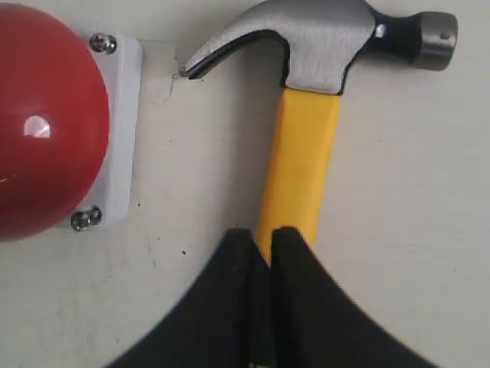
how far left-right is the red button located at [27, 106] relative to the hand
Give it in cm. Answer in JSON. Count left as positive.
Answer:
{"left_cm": 8}
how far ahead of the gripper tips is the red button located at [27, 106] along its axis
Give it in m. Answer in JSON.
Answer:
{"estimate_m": 0.07}
